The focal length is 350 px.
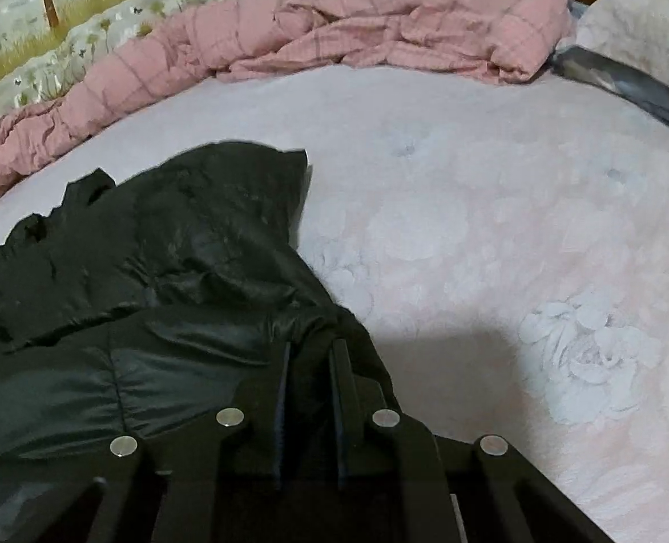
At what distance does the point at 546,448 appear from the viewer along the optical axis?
0.337ft

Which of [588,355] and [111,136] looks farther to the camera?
[111,136]

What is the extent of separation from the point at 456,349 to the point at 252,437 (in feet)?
0.342

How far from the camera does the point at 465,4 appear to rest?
40.3 centimetres

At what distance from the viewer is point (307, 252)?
214 millimetres

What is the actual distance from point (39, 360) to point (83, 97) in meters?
0.849

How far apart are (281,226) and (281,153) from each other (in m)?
0.080

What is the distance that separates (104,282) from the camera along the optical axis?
181mm

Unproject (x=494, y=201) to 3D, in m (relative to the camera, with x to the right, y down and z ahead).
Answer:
(0.106, -0.045, 0.213)

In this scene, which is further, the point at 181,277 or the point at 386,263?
the point at 386,263

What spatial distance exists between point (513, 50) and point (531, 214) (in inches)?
12.21

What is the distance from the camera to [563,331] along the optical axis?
5.34 inches

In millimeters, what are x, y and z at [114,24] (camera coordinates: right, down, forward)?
(-639, -732, 690)

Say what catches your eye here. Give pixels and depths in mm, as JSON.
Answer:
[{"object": "crumpled pink quilt", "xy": [311, 23], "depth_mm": 556}, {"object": "jacket", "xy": [151, 286], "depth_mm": 172}]

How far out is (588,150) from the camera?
23.6 cm

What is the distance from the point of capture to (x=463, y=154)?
0.264 meters

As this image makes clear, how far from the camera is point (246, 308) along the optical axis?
16.0 cm

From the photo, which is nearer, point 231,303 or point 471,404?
point 471,404
